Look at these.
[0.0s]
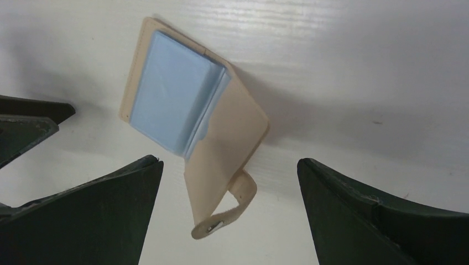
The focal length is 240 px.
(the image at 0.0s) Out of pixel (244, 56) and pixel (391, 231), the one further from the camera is pixel (244, 56).
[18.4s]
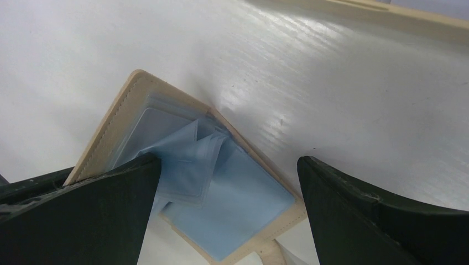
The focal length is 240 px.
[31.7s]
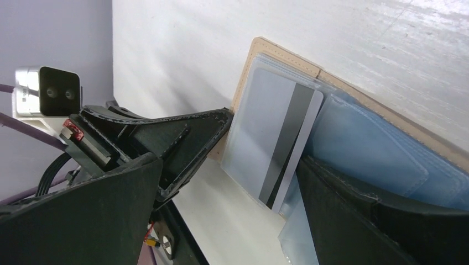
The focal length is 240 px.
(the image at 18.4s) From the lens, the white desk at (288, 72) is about 14.2 cm away.
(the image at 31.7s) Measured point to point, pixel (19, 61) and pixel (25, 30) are 5.9 cm apart.
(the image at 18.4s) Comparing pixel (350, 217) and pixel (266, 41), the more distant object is pixel (266, 41).
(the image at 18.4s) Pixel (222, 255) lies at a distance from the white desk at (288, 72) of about 15.8 cm.
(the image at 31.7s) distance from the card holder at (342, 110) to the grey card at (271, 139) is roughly 4.9 cm
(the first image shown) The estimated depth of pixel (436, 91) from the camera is 14.8 cm.
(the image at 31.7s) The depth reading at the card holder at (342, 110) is 12.1 cm.
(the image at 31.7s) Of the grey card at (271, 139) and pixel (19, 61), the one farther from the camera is pixel (19, 61).
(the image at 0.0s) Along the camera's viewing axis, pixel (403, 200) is 7.7 cm out.
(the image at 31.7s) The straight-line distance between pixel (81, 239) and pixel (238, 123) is 12.5 cm.
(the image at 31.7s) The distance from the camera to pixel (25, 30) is 41.6 cm.
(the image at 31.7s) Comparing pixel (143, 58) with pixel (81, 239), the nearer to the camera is pixel (81, 239).
